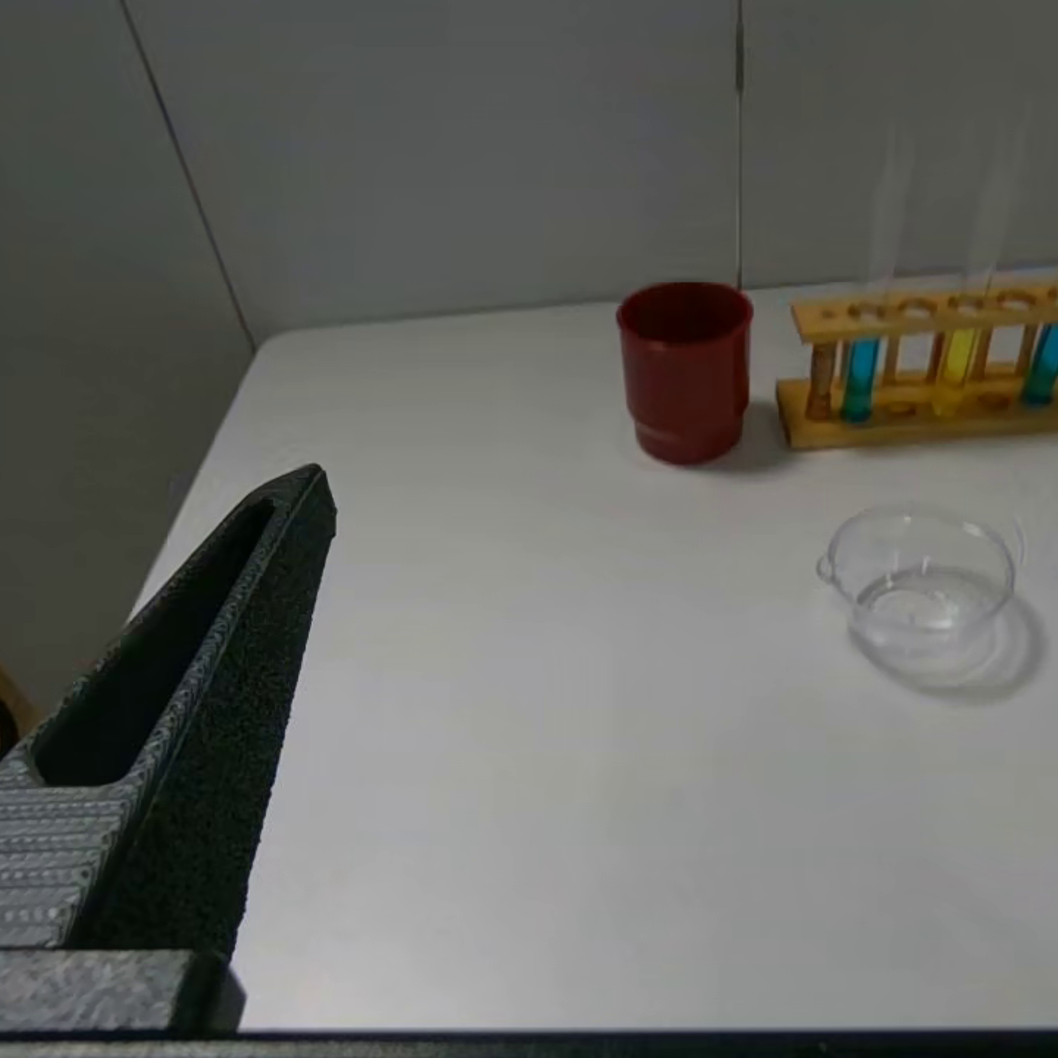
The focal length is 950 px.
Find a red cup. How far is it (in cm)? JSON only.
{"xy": [679, 318], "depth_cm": 60.3}
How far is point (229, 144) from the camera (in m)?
0.678
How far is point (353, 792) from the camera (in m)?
0.434
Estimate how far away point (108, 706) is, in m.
0.082
